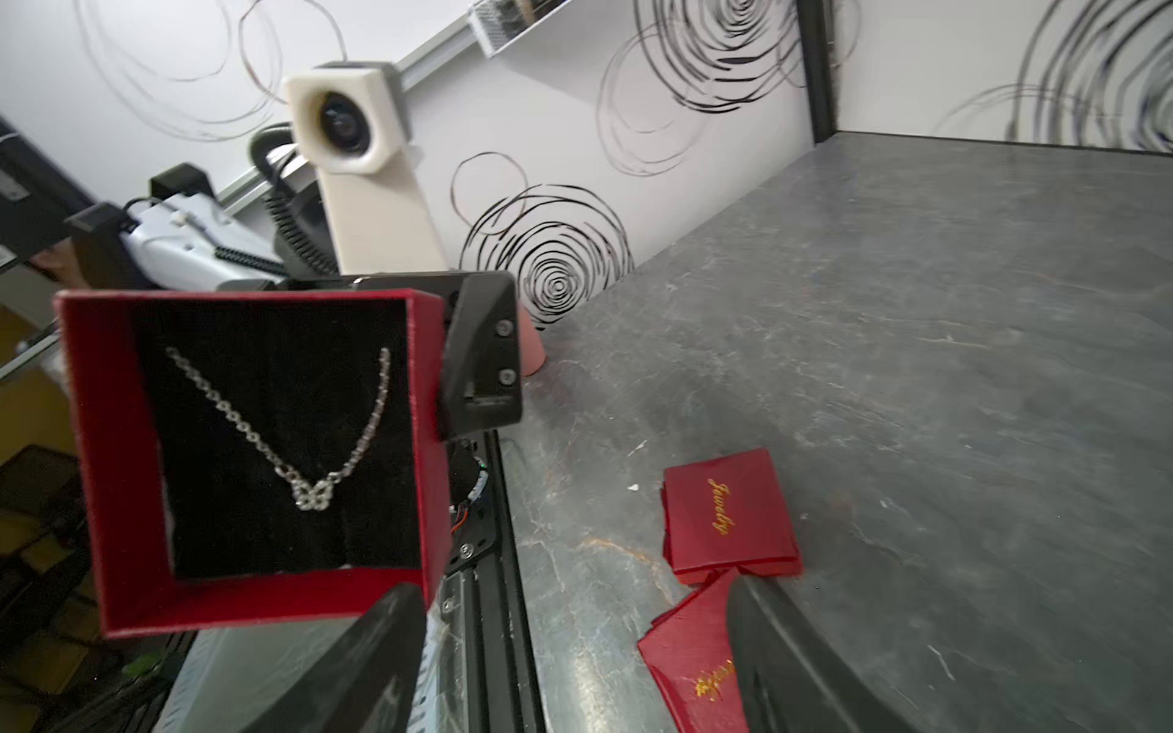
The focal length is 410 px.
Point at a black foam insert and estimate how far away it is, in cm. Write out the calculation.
Location: (230, 538)
Opposite edges: (268, 301), (283, 571)
Apparent size = √((283 − 268)² + (571 − 301)²) = 270 px
Physical size ≈ 7.3 cm
Depth = focal length × physical size / apparent size = 410 × 7.3 / 270 = 11.1 cm
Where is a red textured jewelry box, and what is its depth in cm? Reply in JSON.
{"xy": [686, 652], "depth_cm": 25.9}
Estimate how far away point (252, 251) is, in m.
0.307
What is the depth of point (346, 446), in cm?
11.5
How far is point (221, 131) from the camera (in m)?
0.534
